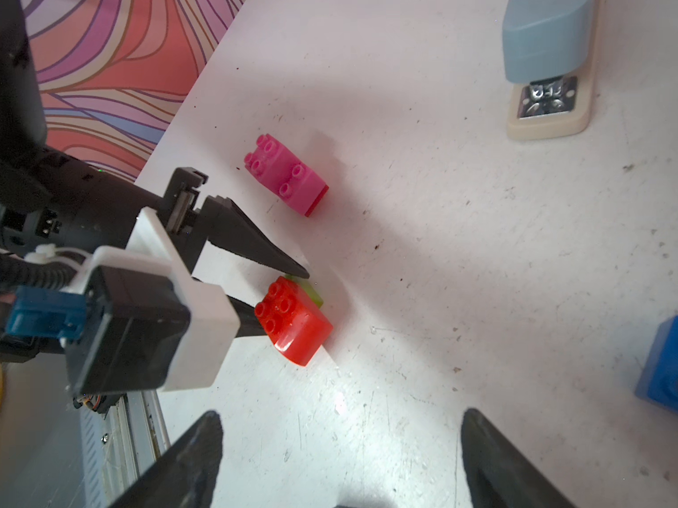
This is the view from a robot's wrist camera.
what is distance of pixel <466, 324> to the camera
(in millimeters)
168 millimeters
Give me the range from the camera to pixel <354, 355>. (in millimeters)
201 millimeters
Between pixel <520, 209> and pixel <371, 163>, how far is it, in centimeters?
11.8 centimeters
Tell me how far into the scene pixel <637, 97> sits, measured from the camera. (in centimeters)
15.7 centimeters
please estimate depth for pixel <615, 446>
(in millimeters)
122 millimeters
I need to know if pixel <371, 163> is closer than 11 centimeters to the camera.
no
